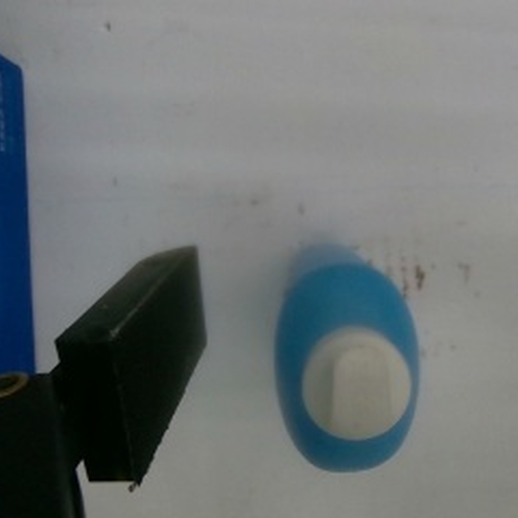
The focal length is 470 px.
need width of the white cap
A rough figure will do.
3 cm
